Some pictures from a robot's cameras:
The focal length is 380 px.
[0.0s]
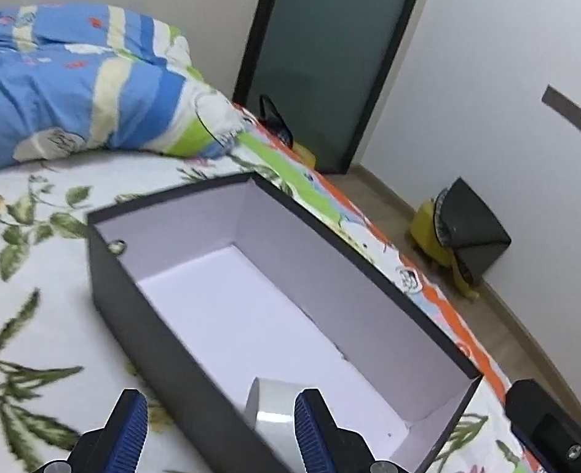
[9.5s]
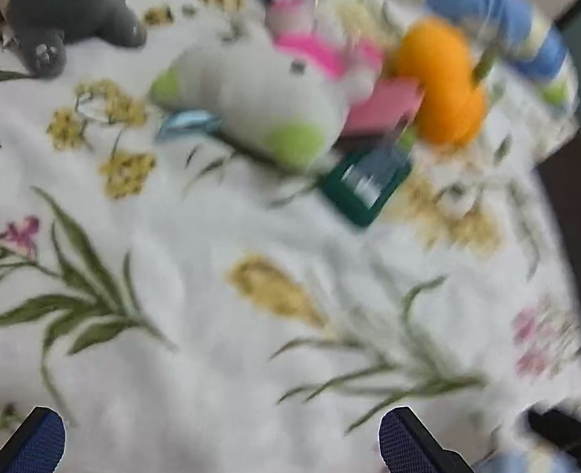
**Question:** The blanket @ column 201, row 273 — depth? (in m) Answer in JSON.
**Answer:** {"estimate_m": 0.23}

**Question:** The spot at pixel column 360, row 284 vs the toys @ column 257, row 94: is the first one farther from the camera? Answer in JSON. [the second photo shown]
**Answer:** {"estimate": true}

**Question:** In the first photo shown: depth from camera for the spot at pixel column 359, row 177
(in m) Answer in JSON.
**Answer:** {"estimate_m": 2.21}

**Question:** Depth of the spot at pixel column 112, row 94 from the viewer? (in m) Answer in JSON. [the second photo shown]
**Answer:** {"estimate_m": 0.26}

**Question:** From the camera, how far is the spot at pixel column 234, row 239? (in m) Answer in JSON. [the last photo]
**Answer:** {"estimate_m": 0.25}

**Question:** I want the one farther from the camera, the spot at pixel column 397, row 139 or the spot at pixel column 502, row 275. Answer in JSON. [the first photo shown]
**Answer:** {"estimate": "spot at pixel column 397, row 139"}

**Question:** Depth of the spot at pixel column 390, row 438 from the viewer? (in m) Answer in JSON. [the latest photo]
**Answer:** {"estimate_m": 0.10}

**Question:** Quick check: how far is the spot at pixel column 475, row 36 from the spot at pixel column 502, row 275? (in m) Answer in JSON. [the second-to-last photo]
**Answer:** {"estimate_m": 1.14}

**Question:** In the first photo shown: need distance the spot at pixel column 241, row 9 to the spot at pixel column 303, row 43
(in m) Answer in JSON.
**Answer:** {"estimate_m": 0.34}

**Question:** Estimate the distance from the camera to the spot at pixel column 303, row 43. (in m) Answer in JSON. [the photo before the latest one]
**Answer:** {"estimate_m": 1.46}

